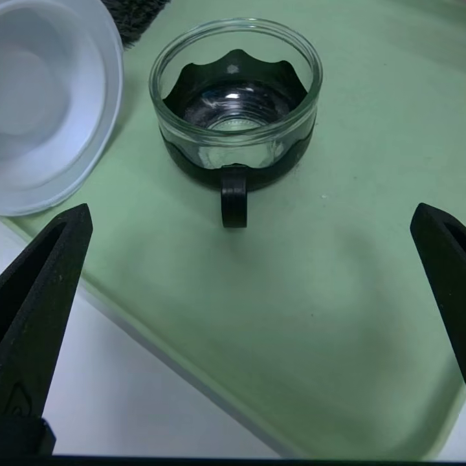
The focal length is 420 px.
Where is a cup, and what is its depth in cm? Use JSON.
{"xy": [237, 70], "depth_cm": 21.9}
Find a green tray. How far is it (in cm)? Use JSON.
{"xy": [283, 305], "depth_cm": 18.6}
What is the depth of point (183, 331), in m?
0.185
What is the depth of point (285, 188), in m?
0.215
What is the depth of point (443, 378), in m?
0.166
